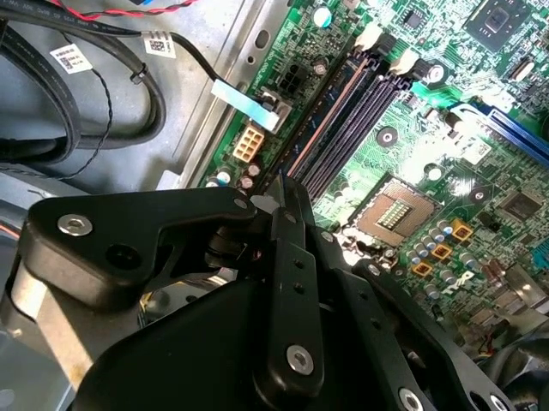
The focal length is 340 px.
1. Given 45 millimeters, is the spot at pixel (133, 200) nearer the camera than that?
no
2. depth from camera for the motherboard seen at (411, 145)
(Unit: mm) Use a full sentence.
In camera coordinates, the motherboard seen at (411, 145) has a depth of 195 millimeters.
3. What is the distance between the camera and the thin ram seen at (314, 120)? (Unit: mm) Use a full sentence.
The range from the camera to the thin ram seen at (314, 120) is 164 millimeters.
4. Say how far the motherboard seen at (411, 145) is from the thin ram seen at (314, 120). (Unit: mm) Use a full sentence.
Taking depth into account, the motherboard seen at (411, 145) and the thin ram seen at (314, 120) are 68 millimeters apart.
